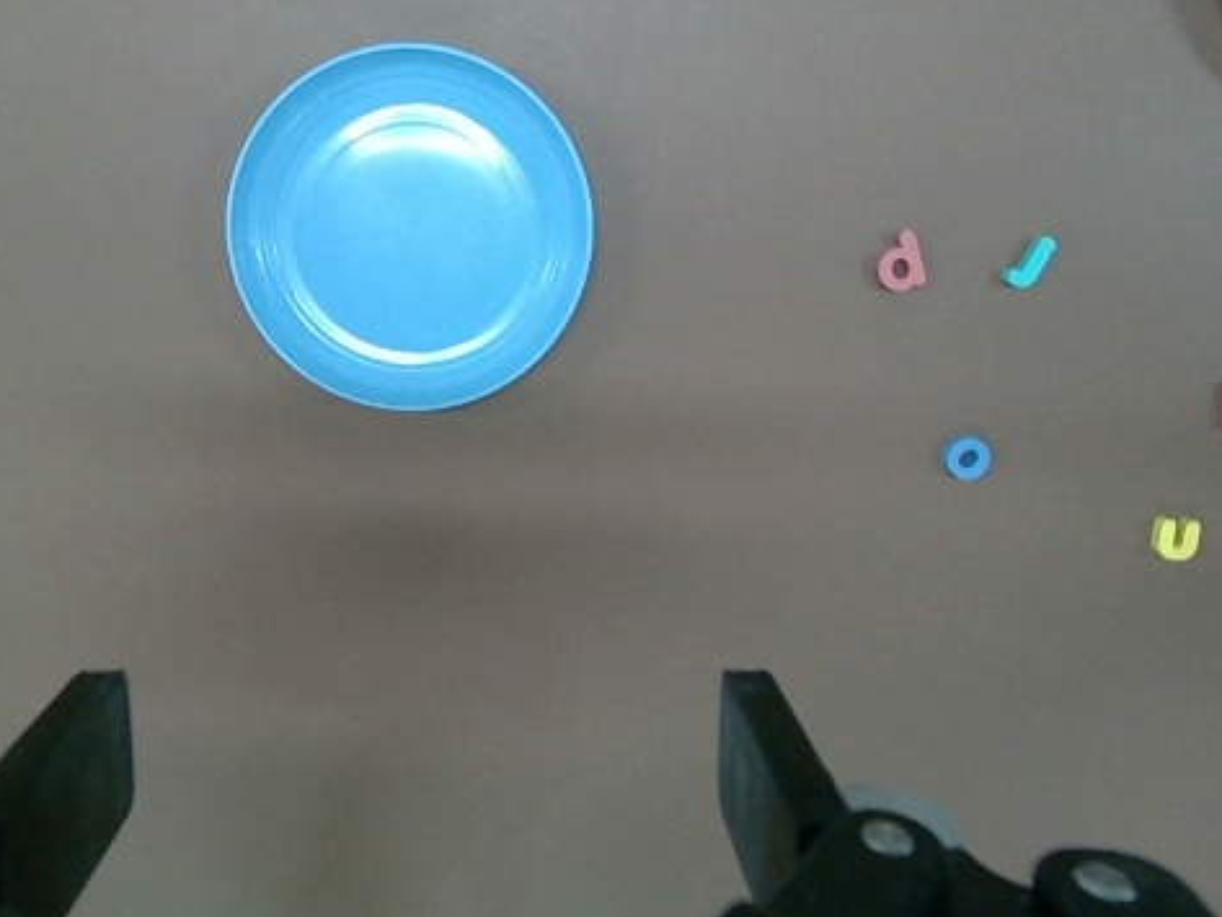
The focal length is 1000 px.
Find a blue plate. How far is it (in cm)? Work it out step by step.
Location: (412, 200)
Edge pixels: (228, 227), (592, 227)
Size in the image = 592 - 228 = 364 px
Actual size ≈ 19.6 cm
Depth = focal length · actual size / size in the image = 1000 · 19.6 / 364 = 53.8 cm
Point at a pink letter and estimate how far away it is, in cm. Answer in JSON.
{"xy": [900, 264], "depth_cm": 56.1}
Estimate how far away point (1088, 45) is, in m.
0.546
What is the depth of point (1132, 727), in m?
0.595
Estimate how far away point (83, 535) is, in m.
0.582
